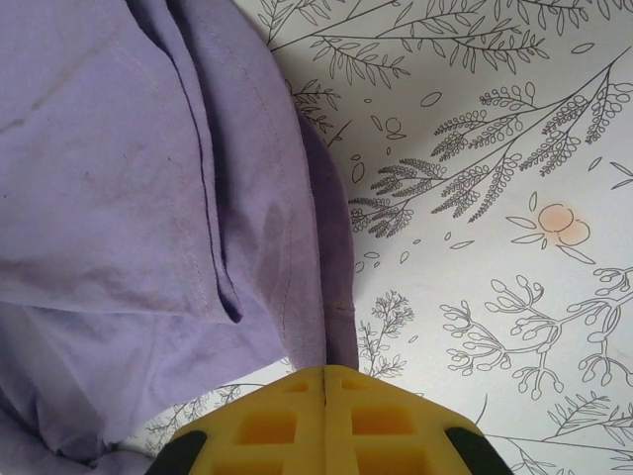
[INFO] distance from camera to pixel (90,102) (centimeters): 19.9
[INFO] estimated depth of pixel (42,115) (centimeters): 21.5
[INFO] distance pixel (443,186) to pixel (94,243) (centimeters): 19.9
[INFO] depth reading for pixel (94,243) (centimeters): 22.7
